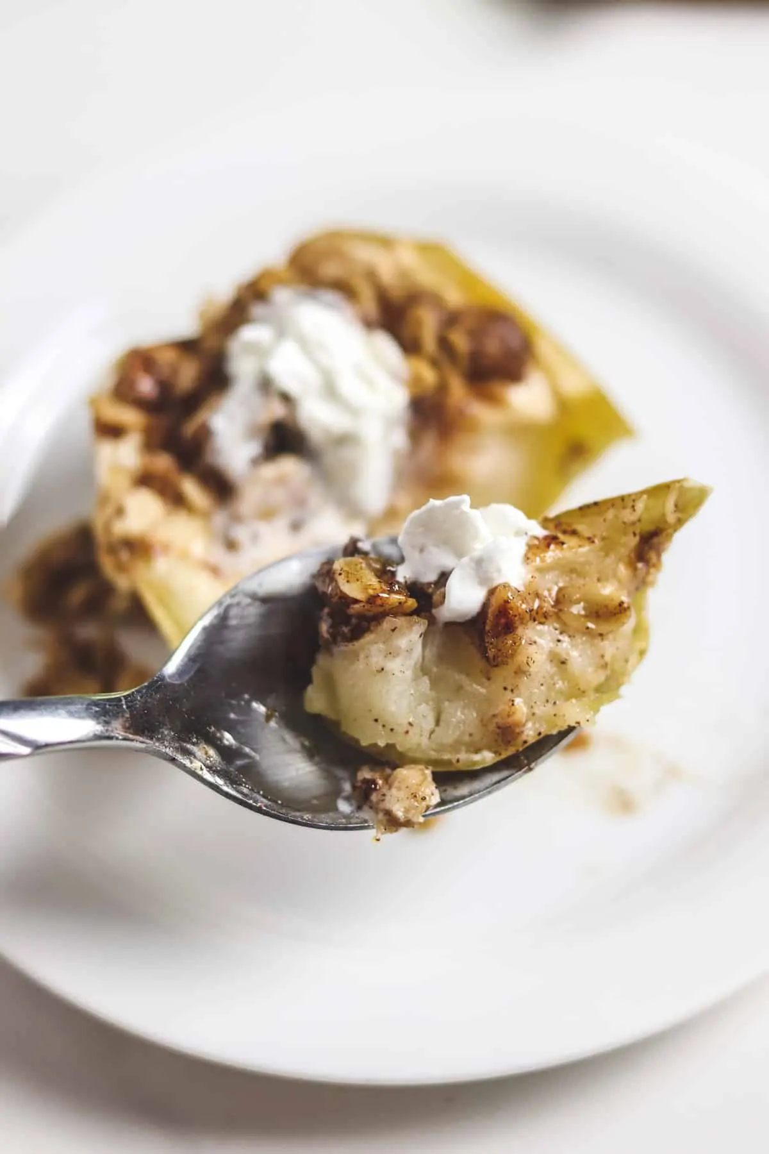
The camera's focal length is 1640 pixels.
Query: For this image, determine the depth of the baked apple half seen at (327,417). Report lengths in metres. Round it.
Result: around 0.22 meters
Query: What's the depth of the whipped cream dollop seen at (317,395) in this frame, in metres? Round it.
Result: around 0.22 meters
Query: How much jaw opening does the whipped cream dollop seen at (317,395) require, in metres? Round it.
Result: around 0.03 meters
